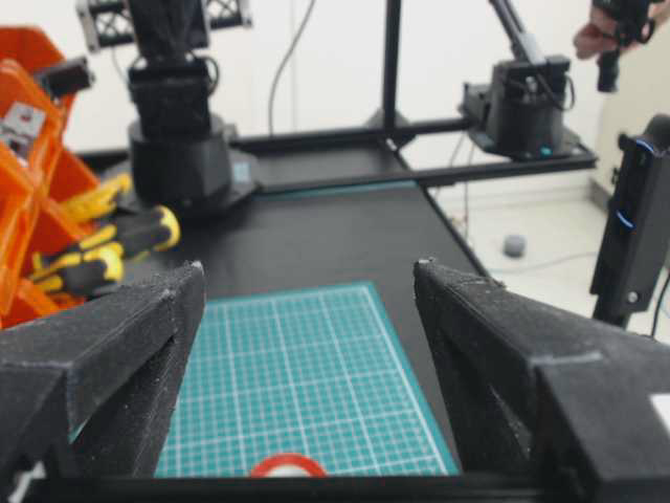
[INFO] camera range to the spot at (x=20, y=228) (mm): 341
[INFO] farther one between the spot at (x=553, y=220) and the spot at (x=83, y=239): spot at (x=553, y=220)
[INFO] red roll in frame: True.
